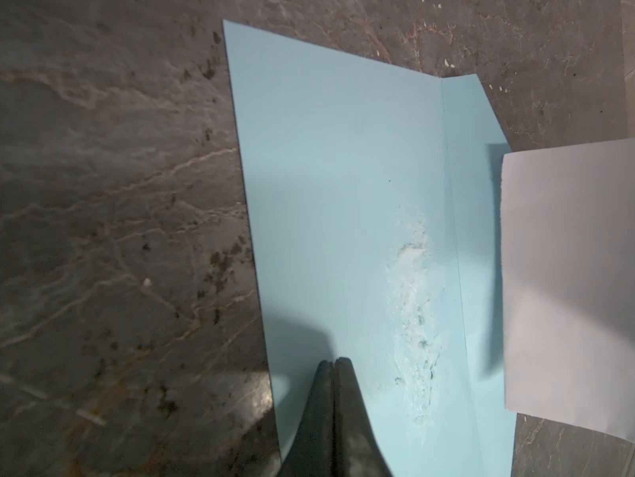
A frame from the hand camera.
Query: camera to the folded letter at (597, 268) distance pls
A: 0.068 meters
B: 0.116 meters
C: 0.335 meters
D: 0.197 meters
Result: B
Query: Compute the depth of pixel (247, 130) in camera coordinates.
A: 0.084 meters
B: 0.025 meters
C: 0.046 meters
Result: A
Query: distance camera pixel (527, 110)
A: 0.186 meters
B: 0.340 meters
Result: A
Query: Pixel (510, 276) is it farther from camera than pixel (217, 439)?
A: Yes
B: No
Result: A
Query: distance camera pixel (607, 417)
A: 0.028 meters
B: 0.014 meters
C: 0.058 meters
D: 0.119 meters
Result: D
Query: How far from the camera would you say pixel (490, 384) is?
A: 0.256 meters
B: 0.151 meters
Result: B
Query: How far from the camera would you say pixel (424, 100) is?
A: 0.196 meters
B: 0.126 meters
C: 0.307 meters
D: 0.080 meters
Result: B
